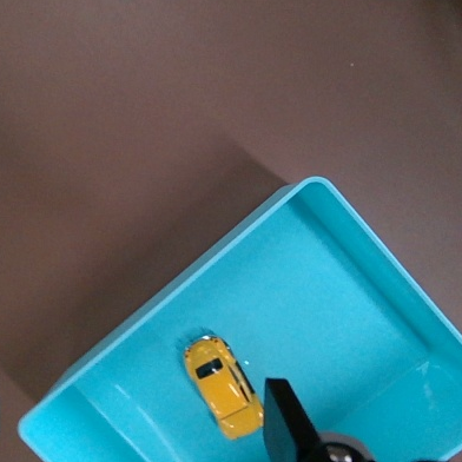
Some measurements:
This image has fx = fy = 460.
Question: Horizontal alignment with the car at (x=212, y=367) requires moving which way, left or right?
Answer: right

Question: How far ahead of the fingertips, in the direction they point, is the car at (x=212, y=367)? (in cm)
Answer: 25.2 centimetres

Question: How far off is the teal bin at (x=311, y=302) from whoever took this picture? (in cm)
Answer: 44.1 centimetres

Question: Is the teal bin at (x=311, y=302) positioned to the left or right of the gripper in this frame?
Answer: right

